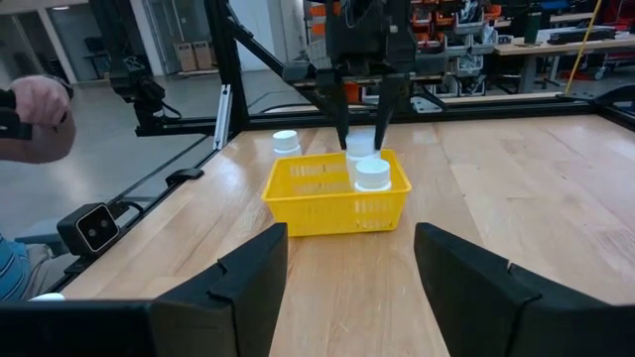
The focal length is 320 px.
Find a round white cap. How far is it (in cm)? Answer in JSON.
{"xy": [285, 138], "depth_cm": 46.2}
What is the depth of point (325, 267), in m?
0.316
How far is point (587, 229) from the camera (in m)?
0.323
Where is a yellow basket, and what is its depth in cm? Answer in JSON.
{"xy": [312, 199], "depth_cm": 32.3}
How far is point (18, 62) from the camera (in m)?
4.092
